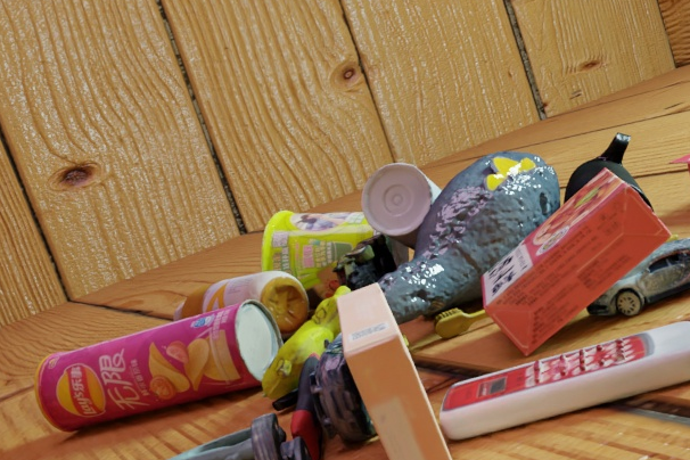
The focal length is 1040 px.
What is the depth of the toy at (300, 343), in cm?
76.1
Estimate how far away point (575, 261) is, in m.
0.66
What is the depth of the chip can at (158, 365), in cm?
86.8
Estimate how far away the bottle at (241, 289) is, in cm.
104.9
